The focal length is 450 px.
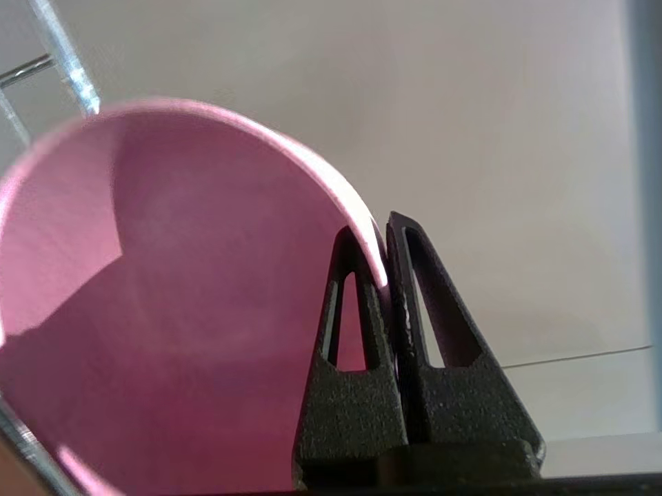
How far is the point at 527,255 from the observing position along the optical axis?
279mm

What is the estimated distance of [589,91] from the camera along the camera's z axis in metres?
0.225

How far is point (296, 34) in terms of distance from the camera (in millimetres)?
244

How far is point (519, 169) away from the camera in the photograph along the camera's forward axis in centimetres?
25.4

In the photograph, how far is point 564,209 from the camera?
25.9cm

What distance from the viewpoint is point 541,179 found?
0.253 metres

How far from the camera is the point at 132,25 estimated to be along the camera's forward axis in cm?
26.1

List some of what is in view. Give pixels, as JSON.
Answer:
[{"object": "matte pink bowl", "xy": [167, 289]}]

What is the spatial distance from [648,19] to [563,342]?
20.1 centimetres

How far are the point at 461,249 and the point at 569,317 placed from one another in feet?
0.291

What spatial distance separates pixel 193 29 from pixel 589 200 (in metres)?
0.245

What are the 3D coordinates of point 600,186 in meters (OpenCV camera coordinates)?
(0.152, -0.035, 0.247)

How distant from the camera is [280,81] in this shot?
25.9cm

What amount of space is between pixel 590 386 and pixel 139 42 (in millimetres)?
378

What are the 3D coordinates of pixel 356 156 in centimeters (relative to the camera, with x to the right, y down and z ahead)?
(1.5, -5.5, 27.2)
